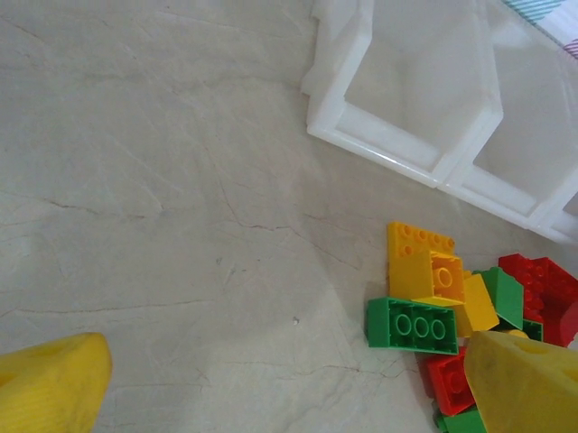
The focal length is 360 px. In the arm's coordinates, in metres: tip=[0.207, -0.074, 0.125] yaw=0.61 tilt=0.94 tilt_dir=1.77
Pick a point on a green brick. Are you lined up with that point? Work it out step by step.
Green brick: at (404, 325)
Where the gripper would land, going straight down: (182, 356)
Gap right in the image ≈ 0.140 m
Gap up in the image ≈ 0.018 m
Image right, in the arm's axes = (cos(yaw), sin(yaw)) = (cos(0.61), sin(0.61)) = (0.820, 0.573)
Image up, in the arm's axes = (-sin(yaw), cos(yaw)) = (-0.573, 0.820)
Move = gap right × image right + gap up × image up = 0.140 × (0.820, 0.573) + 0.018 × (-0.573, 0.820) = (0.104, 0.095) m
Goal = tip + move = (0.207, -0.074) + (0.104, 0.095) = (0.311, 0.021) m
Distance to move = √(0.104² + 0.095²) = 0.141 m
Lined up (within 0.02 m)? 0.141 ≥ 0.02, so no
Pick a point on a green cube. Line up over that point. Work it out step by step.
Green cube: at (533, 328)
Where the gripper would land, going straight down: (182, 356)
Gap right in the image ≈ 0.275 m
Gap up in the image ≈ 0.018 m
Image right, in the arm's axes = (cos(yaw), sin(yaw)) = (cos(0.61), sin(0.61)) = (0.820, 0.573)
Image up, in the arm's axes = (-sin(yaw), cos(yaw)) = (-0.573, 0.820)
Move = gap right × image right + gap up × image up = 0.275 × (0.820, 0.573) + 0.018 × (-0.573, 0.820) = (0.215, 0.172) m
Goal = tip + move = (0.207, -0.074) + (0.215, 0.172) = (0.422, 0.098) m
Distance to move = √(0.215² + 0.172²) = 0.275 m
Already lined up (within 0.02 m)? 0.275 ≥ 0.02, so no
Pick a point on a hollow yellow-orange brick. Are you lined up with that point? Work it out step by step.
Hollow yellow-orange brick: at (476, 315)
Where the gripper would land, going straight down: (182, 356)
Gap right in the image ≈ 0.197 m
Gap up in the image ≈ 0.026 m
Image right, in the arm's axes = (cos(yaw), sin(yaw)) = (cos(0.61), sin(0.61)) = (0.820, 0.573)
Image up, in the arm's axes = (-sin(yaw), cos(yaw)) = (-0.573, 0.820)
Move = gap right × image right + gap up × image up = 0.197 × (0.820, 0.573) + 0.026 × (-0.573, 0.820) = (0.147, 0.134) m
Goal = tip + move = (0.207, -0.074) + (0.147, 0.134) = (0.354, 0.060) m
Distance to move = √(0.147² + 0.134²) = 0.199 m
Lined up (within 0.02 m)? 0.199 ≥ 0.02, so no
